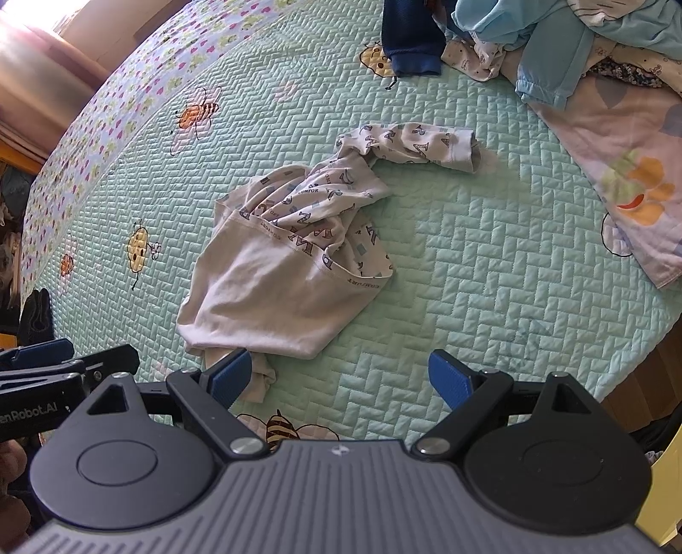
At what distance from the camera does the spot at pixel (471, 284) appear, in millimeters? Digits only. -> 323
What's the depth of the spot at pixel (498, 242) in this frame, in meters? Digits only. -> 0.321
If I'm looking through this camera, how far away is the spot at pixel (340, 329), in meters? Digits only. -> 0.362
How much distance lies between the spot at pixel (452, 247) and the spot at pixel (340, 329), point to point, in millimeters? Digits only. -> 156
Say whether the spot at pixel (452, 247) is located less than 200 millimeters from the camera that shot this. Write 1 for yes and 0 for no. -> 0
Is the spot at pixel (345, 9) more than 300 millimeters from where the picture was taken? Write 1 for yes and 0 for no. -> 1
